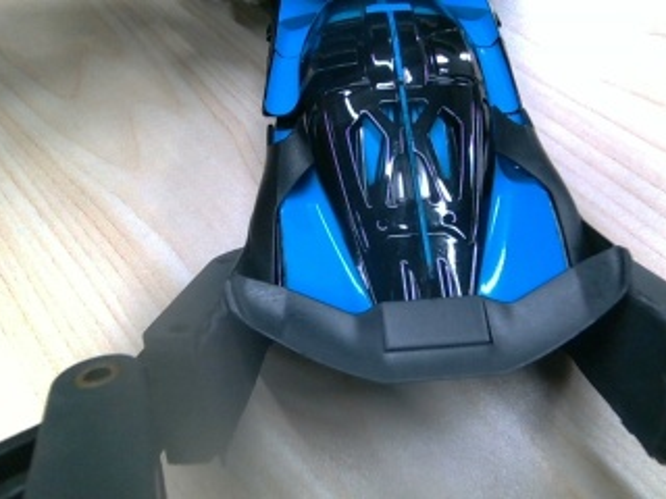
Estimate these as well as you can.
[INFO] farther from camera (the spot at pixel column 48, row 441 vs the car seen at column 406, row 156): The car seen at column 406, row 156.
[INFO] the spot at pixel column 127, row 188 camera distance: 13 cm.
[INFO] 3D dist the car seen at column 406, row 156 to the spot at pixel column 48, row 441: 6 cm.
